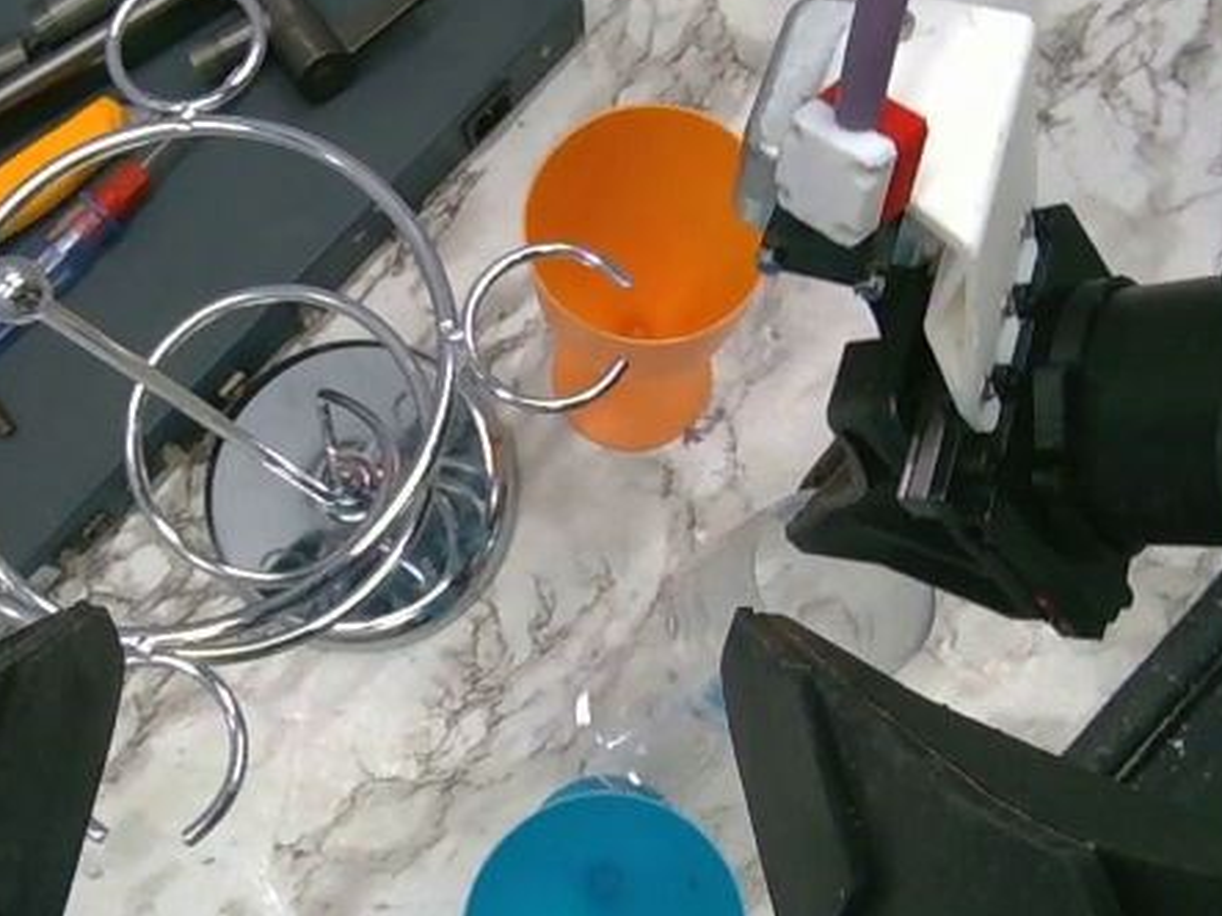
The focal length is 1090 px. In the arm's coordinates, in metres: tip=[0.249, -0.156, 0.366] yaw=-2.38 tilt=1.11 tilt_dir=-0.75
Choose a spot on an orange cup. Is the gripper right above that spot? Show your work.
Orange cup: pixel (638, 183)
Going straight down, the gripper lands at: (542, 722)
Error right in the image: about 0.045 m
Error up in the image: about 0.188 m
Image right, in the arm's axes = (cos(yaw), sin(yaw)) = (cos(-2.38), sin(-2.38)) = (-0.724, -0.690)
Image up, in the arm's axes = (-sin(yaw), cos(yaw)) = (0.690, -0.724)
Move = error right * image right + error up * image up = 0.045 * (-0.724, -0.690) + 0.188 * (0.690, -0.724) = (0.097, -0.167) m
New position = tip + move = (0.249, -0.156) + (0.097, -0.167) = (0.346, -0.323) m
Distance to move = sqrt(0.097^2 + (-0.167)^2) = 0.193 m
Lined up (within 0.02 m)? 0.193 >= 0.02, so no
